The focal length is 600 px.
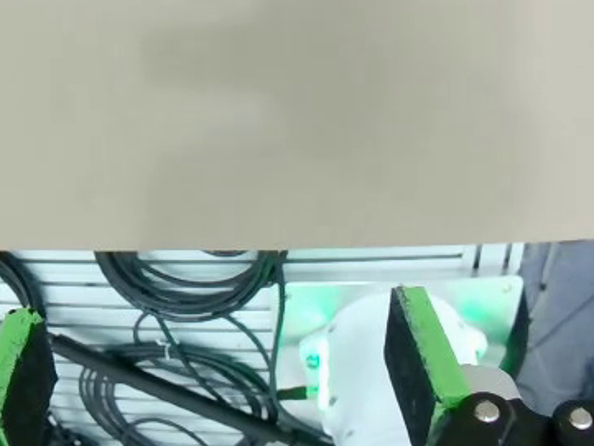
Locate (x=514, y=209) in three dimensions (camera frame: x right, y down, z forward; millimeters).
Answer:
(131, -6, 343)

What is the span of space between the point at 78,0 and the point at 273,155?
134 millimetres

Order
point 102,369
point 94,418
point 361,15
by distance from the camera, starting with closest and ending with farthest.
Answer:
point 361,15
point 102,369
point 94,418

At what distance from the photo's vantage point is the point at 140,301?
0.568 meters

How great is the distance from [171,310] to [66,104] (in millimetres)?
304

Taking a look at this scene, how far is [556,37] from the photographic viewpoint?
28.3cm

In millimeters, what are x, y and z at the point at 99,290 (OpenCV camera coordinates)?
(-200, 71, 583)

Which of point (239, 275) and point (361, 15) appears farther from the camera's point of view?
point (239, 275)

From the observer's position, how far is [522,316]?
1.891ft

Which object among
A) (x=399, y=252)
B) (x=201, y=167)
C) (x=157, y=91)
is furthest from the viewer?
(x=399, y=252)

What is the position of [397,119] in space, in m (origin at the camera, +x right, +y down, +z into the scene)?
(0.054, -0.054, 0.312)

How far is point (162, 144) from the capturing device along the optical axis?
1.059 ft

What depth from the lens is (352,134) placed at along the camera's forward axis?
31.7 cm

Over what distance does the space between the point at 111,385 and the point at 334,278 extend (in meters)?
0.307

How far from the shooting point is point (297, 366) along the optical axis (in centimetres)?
61.3

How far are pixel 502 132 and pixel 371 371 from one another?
260 millimetres

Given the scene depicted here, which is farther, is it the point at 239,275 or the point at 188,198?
the point at 239,275

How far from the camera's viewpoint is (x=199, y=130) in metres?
0.318

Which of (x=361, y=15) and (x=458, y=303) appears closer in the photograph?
(x=361, y=15)

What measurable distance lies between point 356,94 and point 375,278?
28.0cm

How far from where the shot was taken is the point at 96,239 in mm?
362

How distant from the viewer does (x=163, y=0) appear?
276 millimetres

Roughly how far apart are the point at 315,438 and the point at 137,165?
1.536ft
